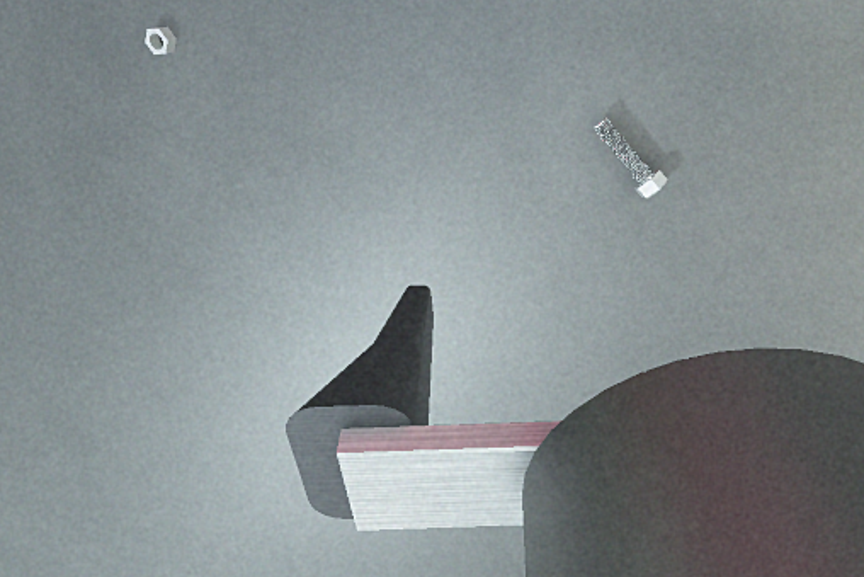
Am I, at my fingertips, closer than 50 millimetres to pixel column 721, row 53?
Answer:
No.
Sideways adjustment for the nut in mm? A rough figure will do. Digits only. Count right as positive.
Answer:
-172
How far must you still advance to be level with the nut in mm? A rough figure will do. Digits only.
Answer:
149
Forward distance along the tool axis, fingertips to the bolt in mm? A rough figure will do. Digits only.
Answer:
77
